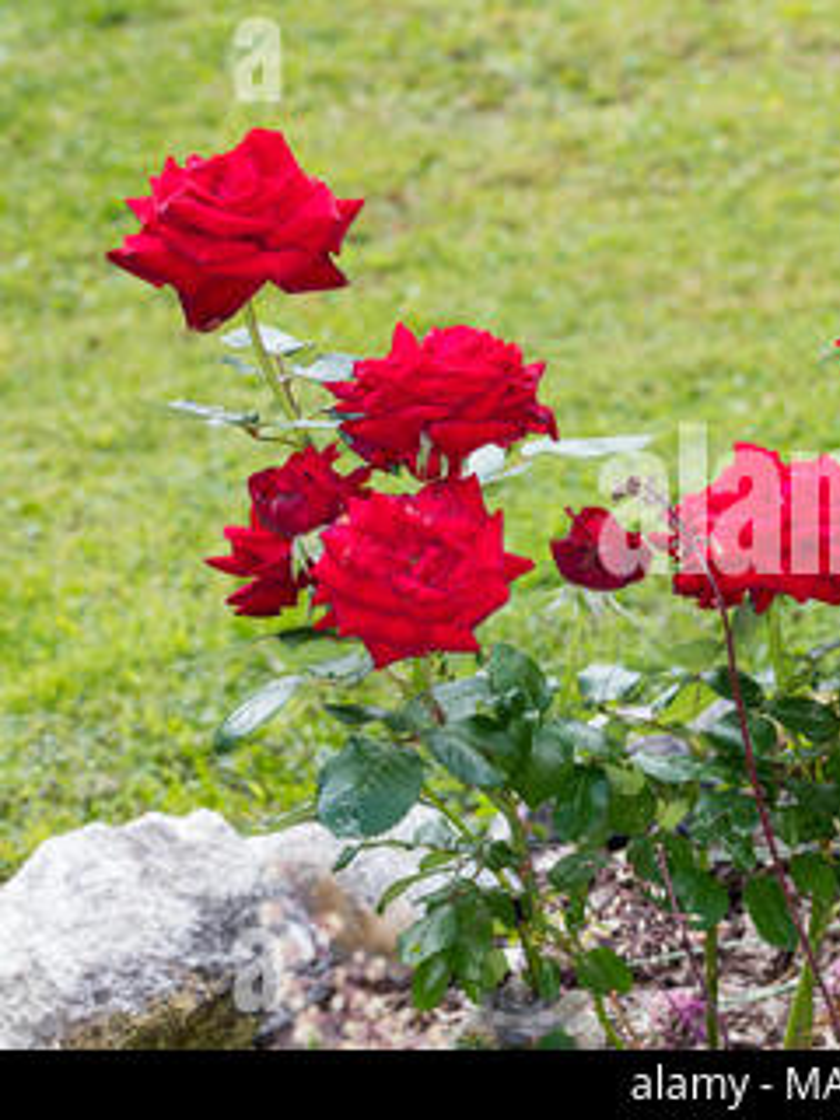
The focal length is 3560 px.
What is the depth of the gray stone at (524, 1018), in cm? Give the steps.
Edge pixels: (460, 1038), (606, 1038)
Real span ≈ 17.0 cm
Apparent span = 606 - 460 = 146 px
Distance = focal length * real span / apparent span = 3560 * 17.0 / 146 = 414.5 cm
